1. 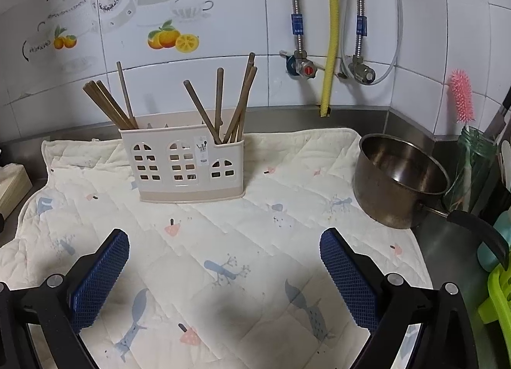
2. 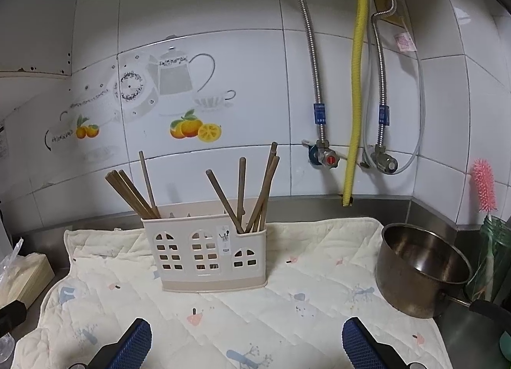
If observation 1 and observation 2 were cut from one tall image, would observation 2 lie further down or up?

up

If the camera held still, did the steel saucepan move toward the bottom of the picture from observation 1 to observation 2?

yes

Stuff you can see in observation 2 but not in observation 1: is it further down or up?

up

